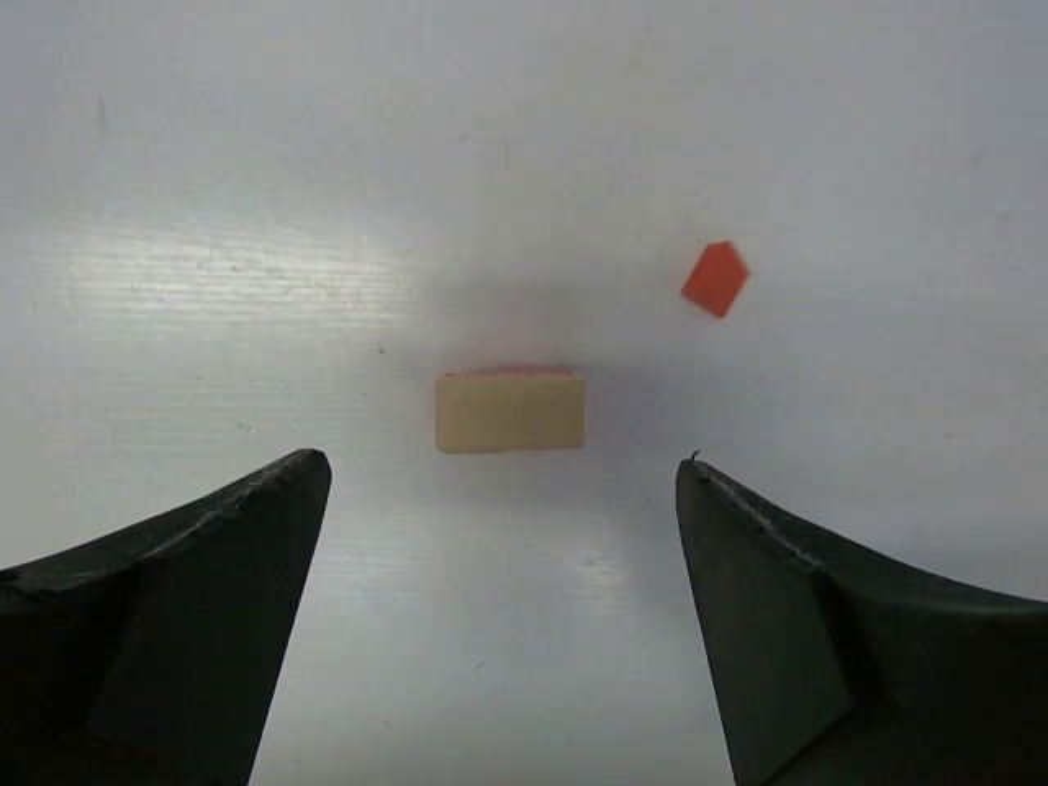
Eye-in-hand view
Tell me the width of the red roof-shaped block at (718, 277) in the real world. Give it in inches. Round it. Approx. 1 inch
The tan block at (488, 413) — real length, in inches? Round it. Approx. 2 inches
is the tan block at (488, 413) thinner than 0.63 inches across No
